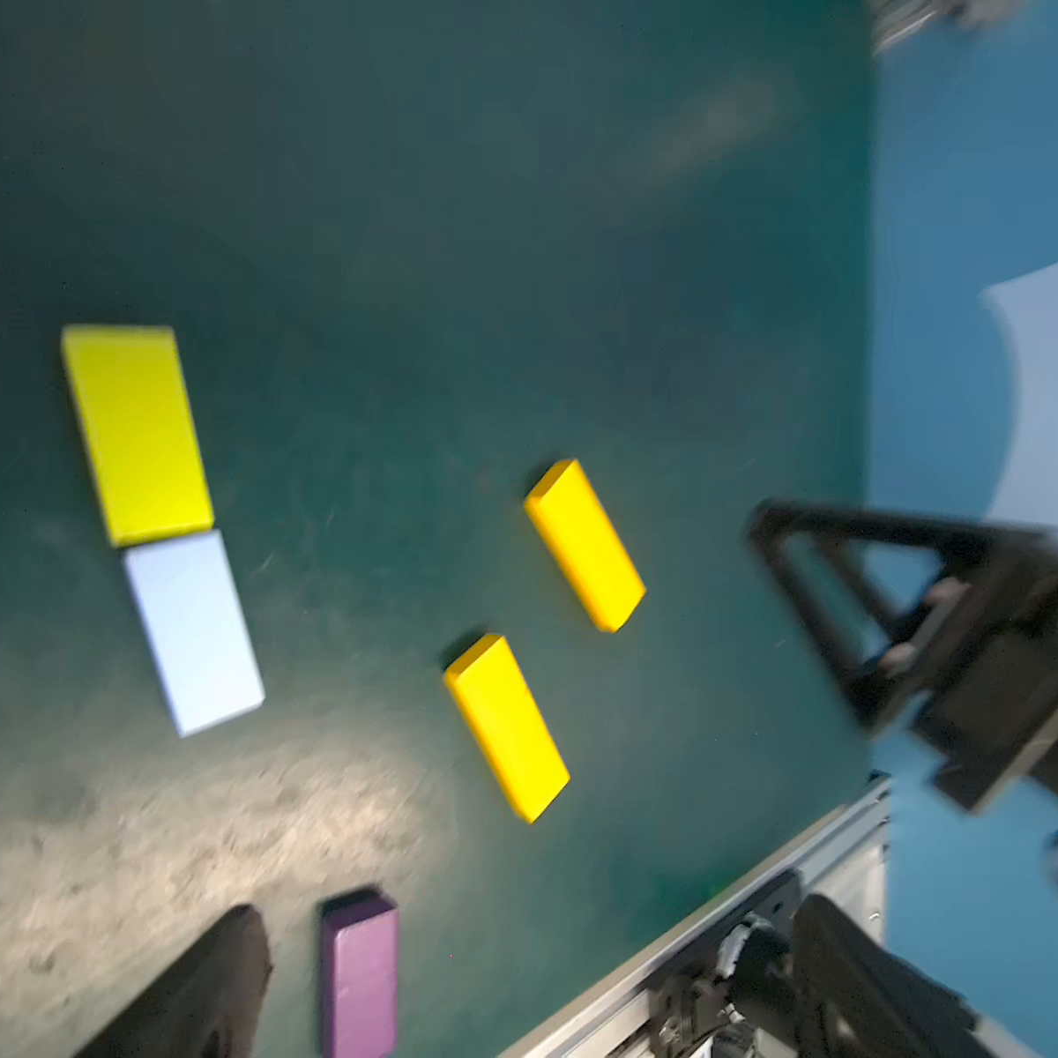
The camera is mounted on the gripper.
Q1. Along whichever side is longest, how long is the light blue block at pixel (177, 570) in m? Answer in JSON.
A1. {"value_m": 0.061}

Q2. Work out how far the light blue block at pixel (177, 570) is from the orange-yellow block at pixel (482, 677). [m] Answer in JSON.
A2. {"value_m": 0.135}

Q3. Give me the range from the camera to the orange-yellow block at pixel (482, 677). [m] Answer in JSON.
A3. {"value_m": 0.279}

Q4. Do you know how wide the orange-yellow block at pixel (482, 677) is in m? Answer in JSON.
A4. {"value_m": 0.034}

